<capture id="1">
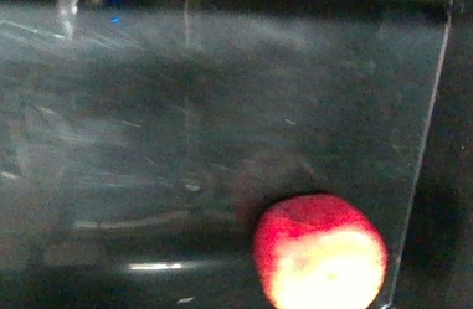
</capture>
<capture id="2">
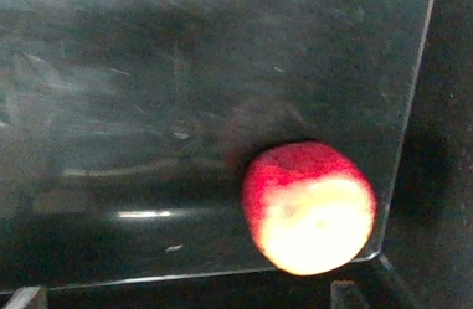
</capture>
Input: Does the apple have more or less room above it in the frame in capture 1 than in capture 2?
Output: more
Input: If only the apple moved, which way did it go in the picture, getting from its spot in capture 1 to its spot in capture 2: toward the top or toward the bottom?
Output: toward the top
